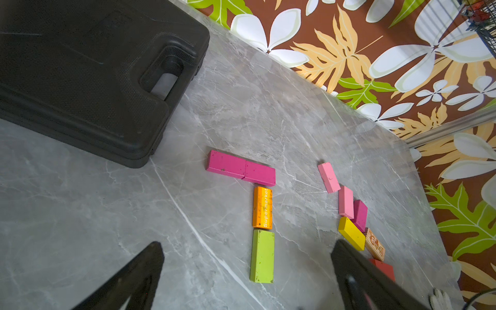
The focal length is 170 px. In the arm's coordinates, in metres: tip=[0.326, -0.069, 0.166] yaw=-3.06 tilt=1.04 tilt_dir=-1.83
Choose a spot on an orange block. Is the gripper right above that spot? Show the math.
Orange block: at (262, 208)
Going straight down, the gripper lands at: (186, 250)
Offset right in the image ≈ 0.105 m
Offset up in the image ≈ 0.054 m
Image right, in the arm's axes = (cos(yaw), sin(yaw)) = (cos(-3.06), sin(-3.06)) = (-0.997, -0.082)
Image up, in the arm's axes = (-sin(yaw), cos(yaw)) = (0.082, -0.997)
Move = offset right · image right + offset up · image up = 0.105 · (-0.997, -0.082) + 0.054 · (0.082, -0.997) = (-0.100, -0.062) m
Goal = tip + move = (0.326, -0.069) + (-0.100, -0.062) = (0.226, -0.131) m
Distance to move = √((-0.100)² + (-0.062)²) = 0.118 m
Lined up (within 0.02 m)? 0.118 ≥ 0.02, so no
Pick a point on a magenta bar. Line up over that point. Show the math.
Magenta bar: at (240, 168)
Going straight down, the gripper lands at: (186, 250)
Offset right in the image ≈ 0.064 m
Offset up in the image ≈ 0.108 m
Image right, in the arm's axes = (cos(yaw), sin(yaw)) = (cos(-3.06), sin(-3.06)) = (-0.997, -0.082)
Image up, in the arm's axes = (-sin(yaw), cos(yaw)) = (0.082, -0.997)
Move = offset right · image right + offset up · image up = 0.064 · (-0.997, -0.082) + 0.108 · (0.082, -0.997) = (-0.055, -0.113) m
Goal = tip + move = (0.326, -0.069) + (-0.055, -0.113) = (0.271, -0.182) m
Distance to move = √((-0.055)² + (-0.113)²) = 0.126 m
Lined up already (within 0.02 m)? 0.126 ≥ 0.02, so no
